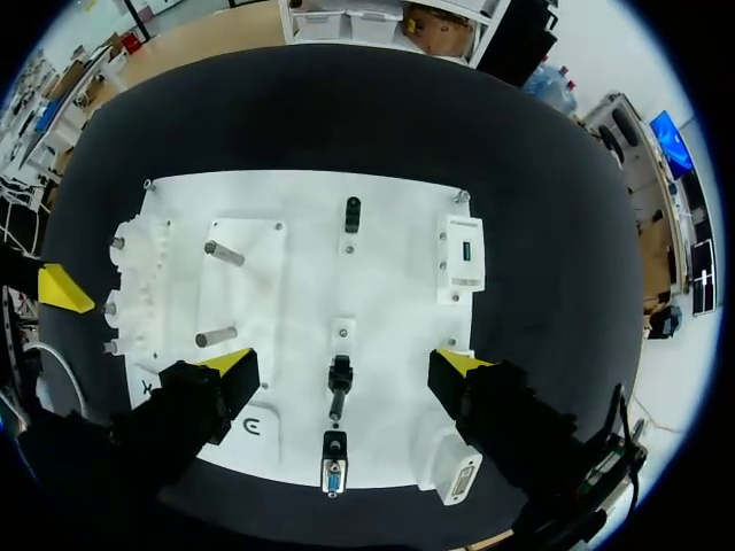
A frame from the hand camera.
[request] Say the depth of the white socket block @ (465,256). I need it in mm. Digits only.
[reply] 147
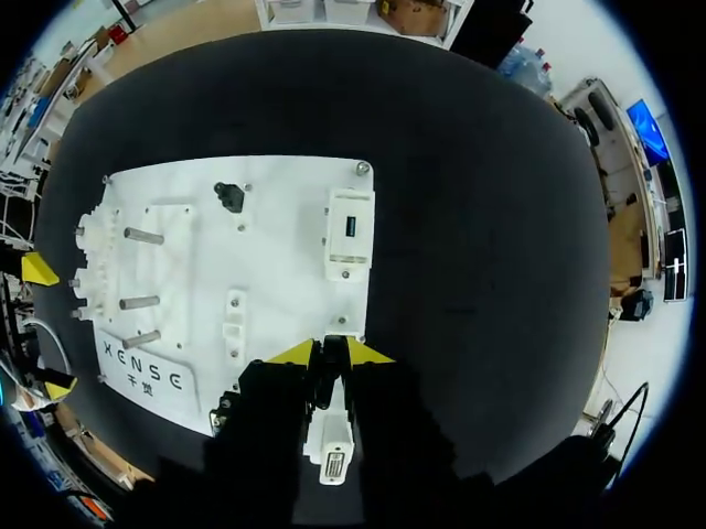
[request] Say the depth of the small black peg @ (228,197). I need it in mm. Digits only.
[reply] 126
